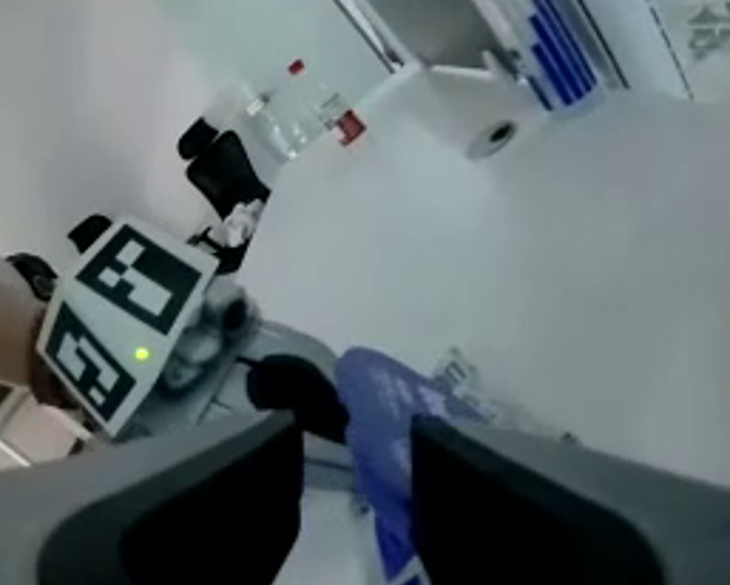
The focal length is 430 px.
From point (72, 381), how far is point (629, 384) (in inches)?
10.64

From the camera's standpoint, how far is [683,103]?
26.7 centimetres

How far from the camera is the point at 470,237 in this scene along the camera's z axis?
14.14 inches

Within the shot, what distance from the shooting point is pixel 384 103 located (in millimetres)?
989

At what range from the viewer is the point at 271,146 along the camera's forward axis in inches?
97.34

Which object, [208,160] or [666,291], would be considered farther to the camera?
[208,160]

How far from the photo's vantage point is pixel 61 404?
25.0 centimetres

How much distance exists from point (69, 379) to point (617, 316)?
28.6 cm

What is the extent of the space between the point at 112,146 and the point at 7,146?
957 mm

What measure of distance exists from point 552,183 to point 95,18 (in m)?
2.950

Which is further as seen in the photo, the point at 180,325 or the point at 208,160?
the point at 208,160

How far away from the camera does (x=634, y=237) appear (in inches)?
9.30

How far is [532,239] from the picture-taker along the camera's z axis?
30.2cm

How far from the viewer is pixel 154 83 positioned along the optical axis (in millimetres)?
2254

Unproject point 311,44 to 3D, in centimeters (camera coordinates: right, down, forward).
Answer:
(-30.5, -137.4, 211.1)

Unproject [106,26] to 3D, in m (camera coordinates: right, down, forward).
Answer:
(-1.621, -1.566, 2.060)

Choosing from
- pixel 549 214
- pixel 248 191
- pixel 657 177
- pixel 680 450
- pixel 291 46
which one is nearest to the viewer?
pixel 680 450

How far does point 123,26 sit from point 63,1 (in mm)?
497

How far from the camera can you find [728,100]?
234mm

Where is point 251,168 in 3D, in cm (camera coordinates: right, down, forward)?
(-68.3, -72.2, 243.0)

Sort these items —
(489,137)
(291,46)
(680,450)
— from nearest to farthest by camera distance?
1. (680,450)
2. (489,137)
3. (291,46)

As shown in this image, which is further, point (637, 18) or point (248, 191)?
point (248, 191)

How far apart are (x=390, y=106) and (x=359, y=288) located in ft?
2.186
